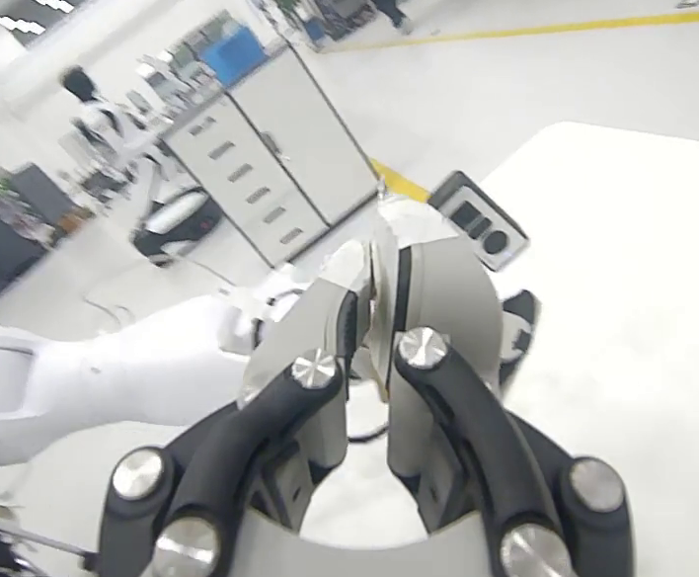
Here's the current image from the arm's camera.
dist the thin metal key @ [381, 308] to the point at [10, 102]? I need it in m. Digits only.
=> 7.13
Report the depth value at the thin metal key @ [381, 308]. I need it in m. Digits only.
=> 0.11
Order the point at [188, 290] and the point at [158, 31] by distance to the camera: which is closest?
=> point at [188, 290]
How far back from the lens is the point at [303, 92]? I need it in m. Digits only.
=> 2.25
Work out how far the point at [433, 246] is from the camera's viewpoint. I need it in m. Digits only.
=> 0.10
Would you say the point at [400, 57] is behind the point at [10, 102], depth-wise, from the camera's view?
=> no
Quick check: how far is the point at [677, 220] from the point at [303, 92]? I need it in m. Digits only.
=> 2.07
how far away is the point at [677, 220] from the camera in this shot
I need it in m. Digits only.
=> 0.45
